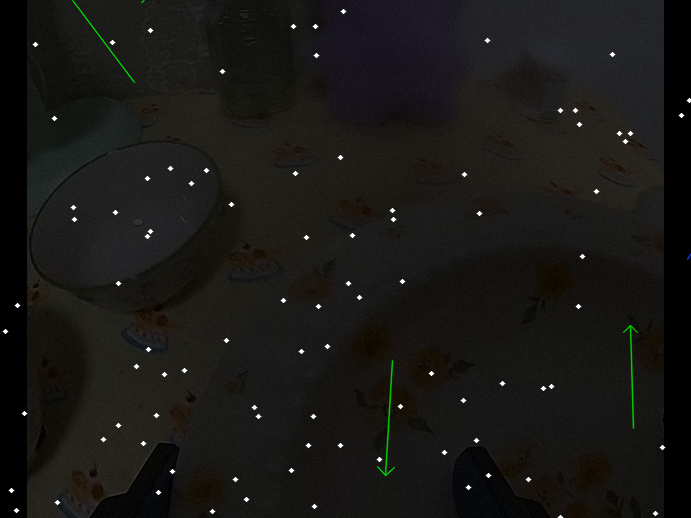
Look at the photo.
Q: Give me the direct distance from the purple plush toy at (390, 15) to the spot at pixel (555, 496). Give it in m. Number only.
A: 0.360
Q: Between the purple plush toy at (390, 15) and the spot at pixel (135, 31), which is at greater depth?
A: spot at pixel (135, 31)
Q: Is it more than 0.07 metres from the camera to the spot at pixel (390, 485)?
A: yes
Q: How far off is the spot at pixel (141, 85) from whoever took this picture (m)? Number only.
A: 0.477
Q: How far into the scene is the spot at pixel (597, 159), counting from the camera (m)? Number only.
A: 0.408
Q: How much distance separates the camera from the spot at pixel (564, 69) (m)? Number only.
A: 0.400
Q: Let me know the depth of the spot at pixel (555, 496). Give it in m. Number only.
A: 0.117
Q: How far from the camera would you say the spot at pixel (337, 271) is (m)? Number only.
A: 0.133
